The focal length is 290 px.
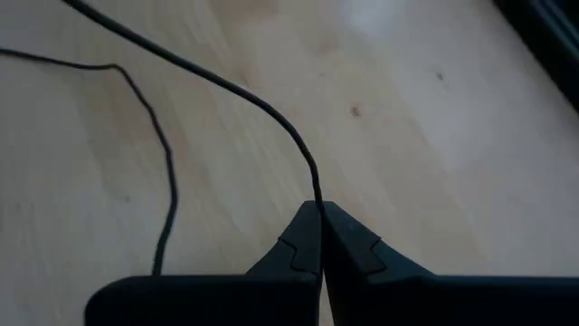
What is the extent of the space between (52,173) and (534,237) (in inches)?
10.35

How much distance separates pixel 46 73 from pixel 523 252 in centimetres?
28.1

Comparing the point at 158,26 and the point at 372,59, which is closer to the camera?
the point at 158,26

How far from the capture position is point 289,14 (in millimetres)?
193

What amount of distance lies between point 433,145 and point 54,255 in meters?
0.21

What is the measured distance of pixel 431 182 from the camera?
0.17 meters

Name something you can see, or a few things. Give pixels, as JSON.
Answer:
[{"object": "thin black wire", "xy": [242, 91]}]

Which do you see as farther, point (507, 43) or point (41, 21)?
point (507, 43)

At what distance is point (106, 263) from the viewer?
0.13 metres

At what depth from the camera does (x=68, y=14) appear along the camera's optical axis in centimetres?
16.3

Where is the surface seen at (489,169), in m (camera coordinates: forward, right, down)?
(0.183, 0.125, 0.004)

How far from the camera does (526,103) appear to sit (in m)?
0.21

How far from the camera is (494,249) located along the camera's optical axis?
167 millimetres

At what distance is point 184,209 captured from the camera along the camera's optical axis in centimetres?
14.2

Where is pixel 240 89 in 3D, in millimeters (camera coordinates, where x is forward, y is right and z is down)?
(165, -29, -42)

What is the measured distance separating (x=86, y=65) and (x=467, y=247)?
0.23m

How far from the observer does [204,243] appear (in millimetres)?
139

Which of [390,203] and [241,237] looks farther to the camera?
[390,203]
